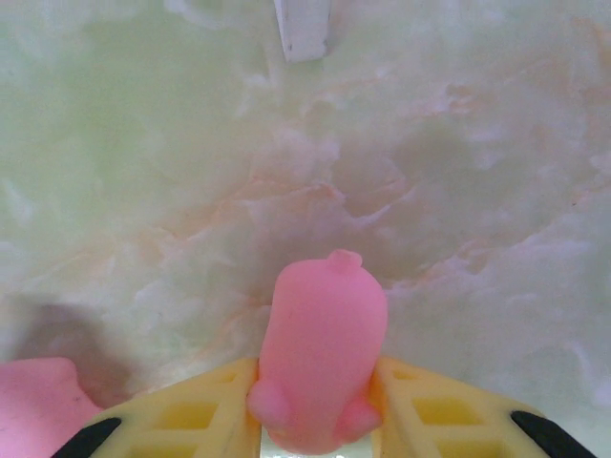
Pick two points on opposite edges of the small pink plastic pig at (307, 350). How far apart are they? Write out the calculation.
Real span: about 2.6 cm
Edges: (262, 347), (378, 355)
Apparent span = sqrt((378 - 262)^2 + (355 - 347)^2) = 116 px
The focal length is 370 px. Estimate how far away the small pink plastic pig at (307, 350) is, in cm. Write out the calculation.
Depth = focal length * real span / apparent span = 370 * 2.6 / 116 = 8.3 cm
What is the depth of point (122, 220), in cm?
11.1
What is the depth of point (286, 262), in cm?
11.2
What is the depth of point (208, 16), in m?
0.12
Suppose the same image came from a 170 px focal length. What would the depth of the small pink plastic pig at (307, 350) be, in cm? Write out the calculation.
Depth = focal length * real span / apparent span = 170 * 2.6 / 116 = 3.8 cm
